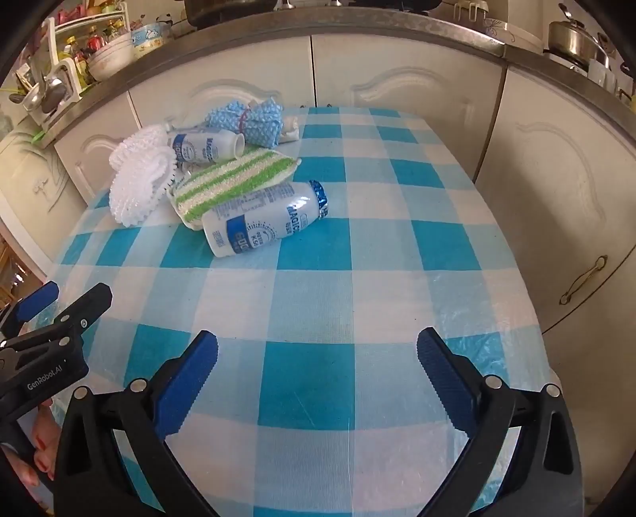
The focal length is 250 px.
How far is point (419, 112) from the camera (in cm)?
41.3
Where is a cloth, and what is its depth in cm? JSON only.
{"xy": [259, 123], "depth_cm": 23.0}
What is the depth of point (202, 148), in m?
0.21
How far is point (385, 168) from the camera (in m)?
0.25
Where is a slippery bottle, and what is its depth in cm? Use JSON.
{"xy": [243, 223], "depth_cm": 16.3}
